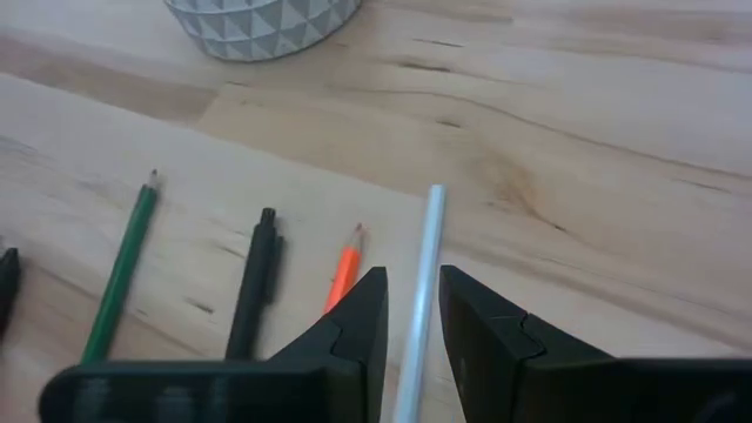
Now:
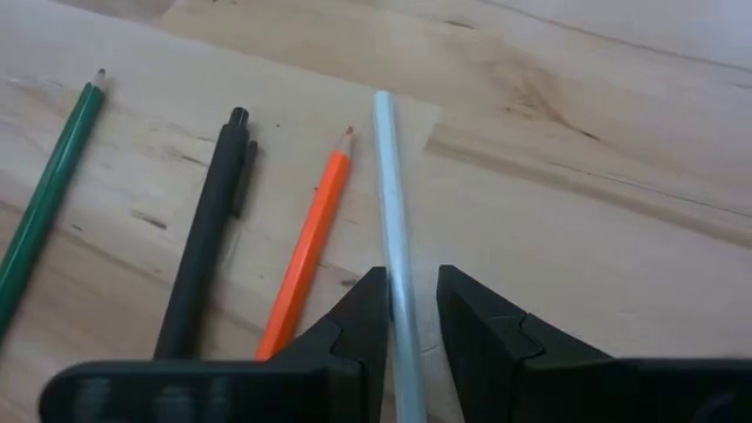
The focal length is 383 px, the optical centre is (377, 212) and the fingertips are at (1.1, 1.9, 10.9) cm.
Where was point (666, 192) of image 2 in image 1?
[622, 279]
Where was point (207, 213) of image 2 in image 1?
[247, 296]
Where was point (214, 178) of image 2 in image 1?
[250, 267]
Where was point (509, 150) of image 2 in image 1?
[491, 242]
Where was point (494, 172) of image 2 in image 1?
[479, 261]
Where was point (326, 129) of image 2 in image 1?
[340, 226]
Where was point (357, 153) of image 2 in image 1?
[365, 247]
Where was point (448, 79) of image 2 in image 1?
[440, 176]
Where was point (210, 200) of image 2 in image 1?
[249, 285]
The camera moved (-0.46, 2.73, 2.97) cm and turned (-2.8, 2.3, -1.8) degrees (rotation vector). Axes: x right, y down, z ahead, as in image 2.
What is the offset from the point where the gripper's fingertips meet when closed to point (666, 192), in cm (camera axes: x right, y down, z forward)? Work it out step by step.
Same point in image 1: (622, 279)
Lens distortion: small
Without the rotation = (622, 279) rotated by (2.8, -2.3, 1.8) degrees = (597, 266)
Disparity in y = 266 - 192 = 74 px
Pixels from centre = 266 - 212 = 54 px
Depth = (focal length * move down - pixels from centre * move ahead) / disparity = (383 * 2.73 - 54 * 2.97) / 74 = (1045.59 - 160.38) / 74 = 885.21 / 74 = 12.0 cm
Right of the camera = (x - centre x) * depth / focal length = (666 - 377) * 12.0 / 383 = 9.1 cm
Down from the camera = (y - centre y) * depth / focal length = (192 - 212) * 12.0 / 383 = -0.6 cm
Offset = (right, down, depth) - fingertips = (9.1, -0.6, 12.0) - (1.1, 1.9, 10.9) = (8.0, -2.5, 1.1) cm
If I closed now, would that point be between the fingertips? no
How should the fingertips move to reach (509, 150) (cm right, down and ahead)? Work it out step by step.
Same point in image 1: (491, 242)
Lens distortion: small
Without the rotation = (491, 242) rotated by (2.8, -2.3, 1.8) degrees = (473, 226)
Disparity in y = 226 - 150 = 76 px
Pixels from centre = 226 - 212 = 14 px
Depth = (focal length * move down - pixels from centre * move ahead) / disparity = (383 * 2.73 - 14 * 2.97) / 76 = (1045.59 - 41.58) / 76 = 1004.01 / 76 = 13.2 cm
Right of the camera = (x - centre x) * depth / focal length = (509 - 377) * 13.2 / 383 = 4.5 cm
Down from the camera = (y - centre y) * depth / focal length = (150 - 212) * 13.2 / 383 = -2.1 cm
Offset = (right, down, depth) - fingertips = (4.5, -2.1, 13.2) - (1.1, 1.9, 10.9) = (3.4, -4.0, 2.3) cm
If I closed now, would that point be between the fingertips? no
